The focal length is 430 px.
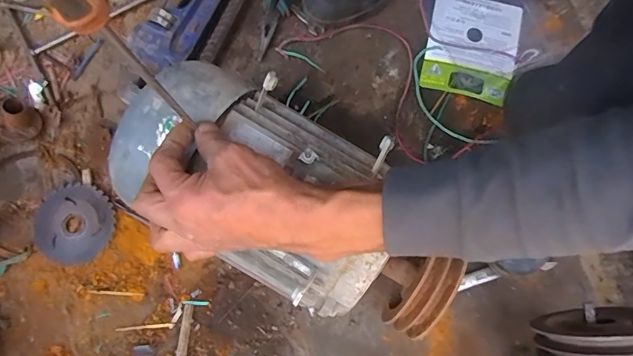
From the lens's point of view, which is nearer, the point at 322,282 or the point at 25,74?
the point at 322,282

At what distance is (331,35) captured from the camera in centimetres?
59.3

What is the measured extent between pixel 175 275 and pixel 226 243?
0.761ft

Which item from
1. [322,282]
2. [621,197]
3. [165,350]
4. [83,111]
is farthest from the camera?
[83,111]

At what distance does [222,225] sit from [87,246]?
0.30 meters

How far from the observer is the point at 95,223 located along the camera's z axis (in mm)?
506

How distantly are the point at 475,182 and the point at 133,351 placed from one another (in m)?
0.43

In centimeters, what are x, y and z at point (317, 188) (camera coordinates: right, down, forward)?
(0.0, 0.8, 29.1)

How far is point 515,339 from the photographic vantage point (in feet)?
1.71

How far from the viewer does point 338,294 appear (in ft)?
1.23

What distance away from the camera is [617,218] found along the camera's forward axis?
0.735ft

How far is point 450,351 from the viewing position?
507mm

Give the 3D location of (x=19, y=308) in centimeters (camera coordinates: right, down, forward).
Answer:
(-35.5, 15.7, 49.2)

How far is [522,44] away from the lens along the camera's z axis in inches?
23.69

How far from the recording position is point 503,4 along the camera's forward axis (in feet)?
2.00

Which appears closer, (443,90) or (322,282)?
(322,282)

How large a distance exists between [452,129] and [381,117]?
0.312 feet

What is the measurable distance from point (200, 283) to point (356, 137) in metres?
0.27

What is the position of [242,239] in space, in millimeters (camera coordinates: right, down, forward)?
(-54, 45, 305)

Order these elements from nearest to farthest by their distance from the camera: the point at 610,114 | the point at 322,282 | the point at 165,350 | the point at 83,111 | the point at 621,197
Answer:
the point at 621,197
the point at 610,114
the point at 322,282
the point at 165,350
the point at 83,111

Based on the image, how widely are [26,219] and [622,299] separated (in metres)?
0.75

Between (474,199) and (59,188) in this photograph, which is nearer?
(474,199)

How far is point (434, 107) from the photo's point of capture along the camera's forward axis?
1.897 feet
